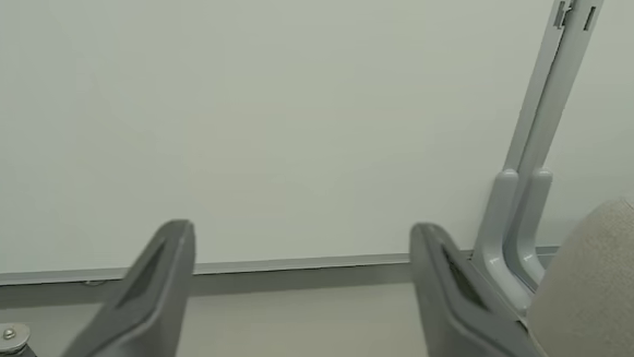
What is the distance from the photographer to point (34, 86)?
2.077 feet

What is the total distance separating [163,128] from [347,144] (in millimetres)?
262

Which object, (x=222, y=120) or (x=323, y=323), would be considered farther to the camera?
(x=323, y=323)

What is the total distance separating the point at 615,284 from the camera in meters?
0.581

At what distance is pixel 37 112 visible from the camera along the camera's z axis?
64.8 centimetres

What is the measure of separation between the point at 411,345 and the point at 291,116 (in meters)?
0.393

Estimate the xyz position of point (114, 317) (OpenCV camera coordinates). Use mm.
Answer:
(-31, 21, 79)

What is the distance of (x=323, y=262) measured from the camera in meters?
0.872

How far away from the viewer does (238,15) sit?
66.6 cm

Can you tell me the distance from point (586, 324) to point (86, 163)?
0.643 m

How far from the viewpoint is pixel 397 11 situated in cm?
72.0

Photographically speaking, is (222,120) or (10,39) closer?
(10,39)

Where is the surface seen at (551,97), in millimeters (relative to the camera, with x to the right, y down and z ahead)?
(361, -123, 853)

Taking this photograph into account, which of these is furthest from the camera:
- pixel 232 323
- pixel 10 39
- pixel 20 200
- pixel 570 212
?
pixel 570 212

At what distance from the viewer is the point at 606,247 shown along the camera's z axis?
61.0 cm

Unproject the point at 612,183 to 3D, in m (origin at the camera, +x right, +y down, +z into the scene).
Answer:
(0.519, 0.011, 0.966)

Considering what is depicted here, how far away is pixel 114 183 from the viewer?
0.715 m

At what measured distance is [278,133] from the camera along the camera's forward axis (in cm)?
74.9

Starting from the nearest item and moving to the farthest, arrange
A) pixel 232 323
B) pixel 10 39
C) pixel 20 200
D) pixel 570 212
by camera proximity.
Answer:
pixel 10 39, pixel 20 200, pixel 232 323, pixel 570 212

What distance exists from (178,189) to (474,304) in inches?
27.30

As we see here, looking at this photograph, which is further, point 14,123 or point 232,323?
point 232,323

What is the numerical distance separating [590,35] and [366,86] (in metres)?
0.352

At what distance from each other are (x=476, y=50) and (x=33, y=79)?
585 millimetres
